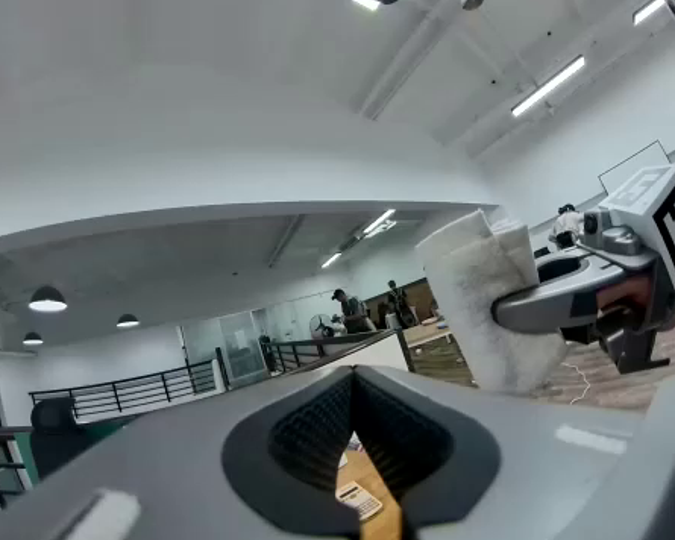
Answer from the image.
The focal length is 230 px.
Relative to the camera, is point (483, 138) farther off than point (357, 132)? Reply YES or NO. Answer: YES.
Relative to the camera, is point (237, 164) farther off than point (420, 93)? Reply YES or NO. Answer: NO.
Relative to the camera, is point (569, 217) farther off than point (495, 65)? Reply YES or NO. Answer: YES.
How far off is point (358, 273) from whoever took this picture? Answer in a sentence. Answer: It's 17.7 ft away.
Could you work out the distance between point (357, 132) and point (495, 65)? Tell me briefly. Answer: About 7.1 ft apart.
